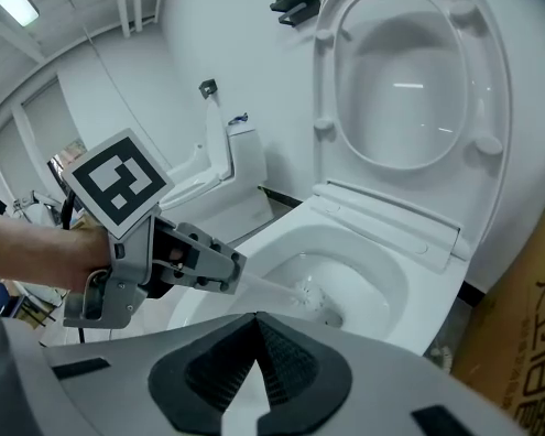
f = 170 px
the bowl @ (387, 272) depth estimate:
0.268 meters.
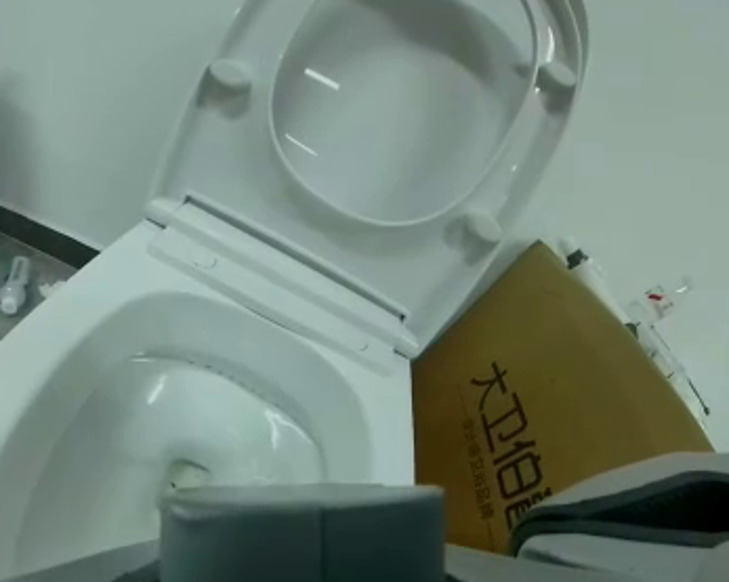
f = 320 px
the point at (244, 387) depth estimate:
0.373 meters.
